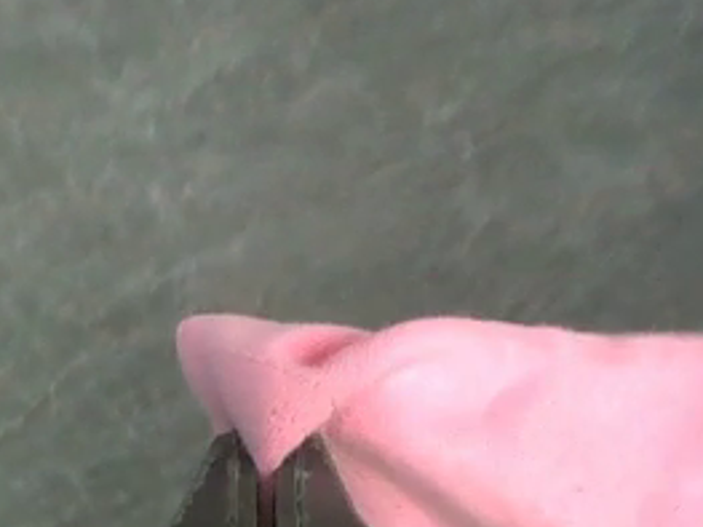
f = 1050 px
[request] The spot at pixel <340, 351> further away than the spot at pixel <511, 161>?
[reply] no
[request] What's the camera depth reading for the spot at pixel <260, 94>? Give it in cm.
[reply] 61.3 centimetres
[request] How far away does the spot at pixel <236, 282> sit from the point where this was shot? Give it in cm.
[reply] 55.2 centimetres
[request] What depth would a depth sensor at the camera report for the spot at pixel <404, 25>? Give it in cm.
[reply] 67.3 centimetres
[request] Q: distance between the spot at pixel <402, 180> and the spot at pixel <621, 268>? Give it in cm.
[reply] 14.3 centimetres
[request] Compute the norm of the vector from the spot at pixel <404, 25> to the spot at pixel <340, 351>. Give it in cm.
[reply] 54.1 centimetres
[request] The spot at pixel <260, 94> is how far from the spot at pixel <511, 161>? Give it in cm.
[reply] 15.8 centimetres
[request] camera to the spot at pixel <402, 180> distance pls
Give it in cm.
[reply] 61.6 centimetres
